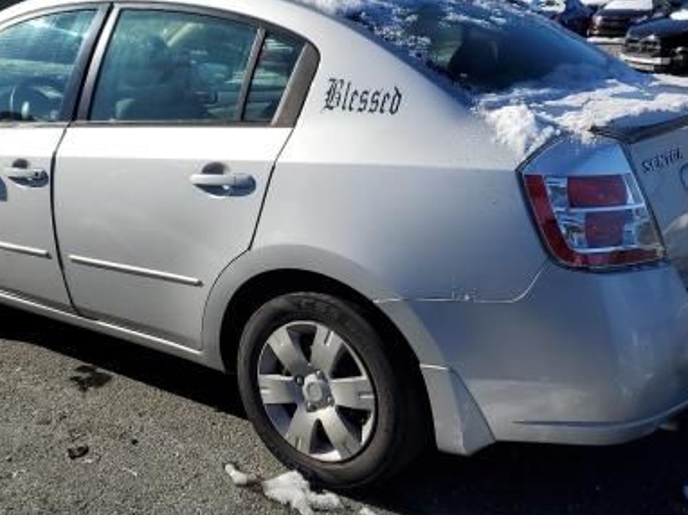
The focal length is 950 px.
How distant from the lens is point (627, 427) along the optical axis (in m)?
2.78

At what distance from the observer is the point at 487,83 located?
3133 millimetres

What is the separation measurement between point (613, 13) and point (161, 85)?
30.2 meters

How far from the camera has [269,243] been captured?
3.06 meters

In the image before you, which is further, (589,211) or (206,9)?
(206,9)

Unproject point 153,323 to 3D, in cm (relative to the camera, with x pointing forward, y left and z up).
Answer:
(354, 71, -25)

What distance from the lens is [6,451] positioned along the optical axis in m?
3.38

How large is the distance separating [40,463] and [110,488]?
0.33 meters

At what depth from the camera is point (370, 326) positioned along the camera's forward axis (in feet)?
9.61

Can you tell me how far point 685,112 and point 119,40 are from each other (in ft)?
6.67

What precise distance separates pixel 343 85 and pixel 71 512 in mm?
1620

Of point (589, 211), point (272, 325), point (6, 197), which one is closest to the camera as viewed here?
point (589, 211)

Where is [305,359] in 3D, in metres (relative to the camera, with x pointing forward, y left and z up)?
(3.13, 0.13, -0.33)

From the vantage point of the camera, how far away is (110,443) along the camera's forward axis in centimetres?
347

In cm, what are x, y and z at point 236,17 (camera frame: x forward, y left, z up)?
(331, 37, 84)

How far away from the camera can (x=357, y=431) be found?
308 cm

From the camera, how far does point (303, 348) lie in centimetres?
315

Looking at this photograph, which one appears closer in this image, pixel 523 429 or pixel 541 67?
pixel 523 429

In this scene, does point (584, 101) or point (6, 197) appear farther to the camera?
point (6, 197)

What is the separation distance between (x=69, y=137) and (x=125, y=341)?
939 millimetres

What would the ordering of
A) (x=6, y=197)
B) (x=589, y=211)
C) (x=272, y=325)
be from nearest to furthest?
(x=589, y=211), (x=272, y=325), (x=6, y=197)

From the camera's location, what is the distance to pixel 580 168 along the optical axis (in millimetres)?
2679

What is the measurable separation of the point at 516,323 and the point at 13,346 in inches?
104
